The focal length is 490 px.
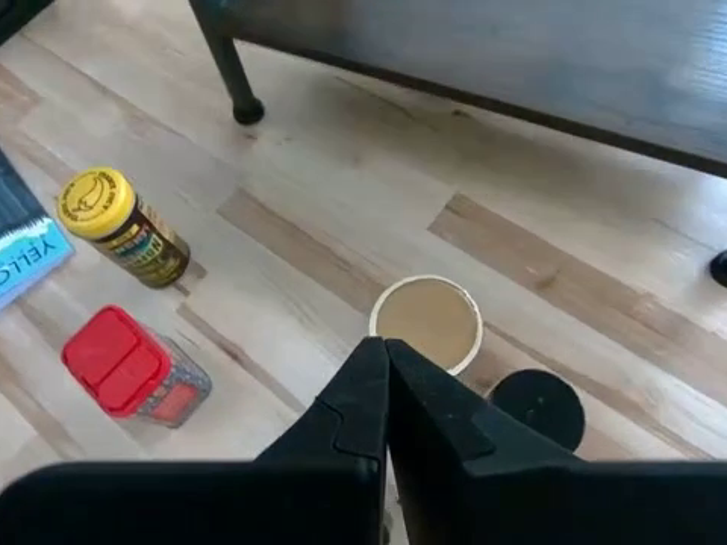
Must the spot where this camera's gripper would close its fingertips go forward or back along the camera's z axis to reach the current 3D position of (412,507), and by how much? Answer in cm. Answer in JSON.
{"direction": "back", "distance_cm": 3.0}

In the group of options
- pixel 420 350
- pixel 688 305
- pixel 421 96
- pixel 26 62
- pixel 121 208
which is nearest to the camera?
pixel 420 350

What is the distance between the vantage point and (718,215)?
1.279ft

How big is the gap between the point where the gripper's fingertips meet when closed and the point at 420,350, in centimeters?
15.0

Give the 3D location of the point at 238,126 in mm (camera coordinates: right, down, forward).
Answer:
(-118, -138, 458)

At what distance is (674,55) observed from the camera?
311mm

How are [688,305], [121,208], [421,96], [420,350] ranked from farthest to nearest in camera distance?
[421,96] → [688,305] → [121,208] → [420,350]

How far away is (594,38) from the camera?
321 mm

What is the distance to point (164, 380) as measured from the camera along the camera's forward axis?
0.294 meters

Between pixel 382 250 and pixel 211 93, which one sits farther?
pixel 211 93

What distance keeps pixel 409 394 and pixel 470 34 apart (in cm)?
31.5

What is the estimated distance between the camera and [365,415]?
0.069 m

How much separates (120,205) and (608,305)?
34.7 cm

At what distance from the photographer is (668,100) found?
0.978 feet

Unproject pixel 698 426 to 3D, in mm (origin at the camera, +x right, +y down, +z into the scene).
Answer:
(222, 102, 333)

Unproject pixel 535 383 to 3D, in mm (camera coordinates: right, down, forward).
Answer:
(84, 54, 243)

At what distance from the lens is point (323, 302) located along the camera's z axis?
1.263 feet

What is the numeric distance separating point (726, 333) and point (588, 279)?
0.096 m

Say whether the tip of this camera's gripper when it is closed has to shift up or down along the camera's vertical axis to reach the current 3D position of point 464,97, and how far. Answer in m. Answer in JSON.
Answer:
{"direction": "up", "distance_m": 0.130}

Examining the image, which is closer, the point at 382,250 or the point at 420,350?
the point at 420,350

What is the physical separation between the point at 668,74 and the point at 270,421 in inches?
13.52

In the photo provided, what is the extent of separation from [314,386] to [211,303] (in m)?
0.109

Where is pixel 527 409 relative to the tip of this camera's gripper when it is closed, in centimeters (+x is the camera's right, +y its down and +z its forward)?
(7.3, 4.7, 12.9)

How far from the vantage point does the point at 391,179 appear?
0.423 meters

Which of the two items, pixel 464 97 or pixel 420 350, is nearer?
pixel 420 350

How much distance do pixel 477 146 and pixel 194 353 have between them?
293 mm

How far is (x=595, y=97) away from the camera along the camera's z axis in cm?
30.3
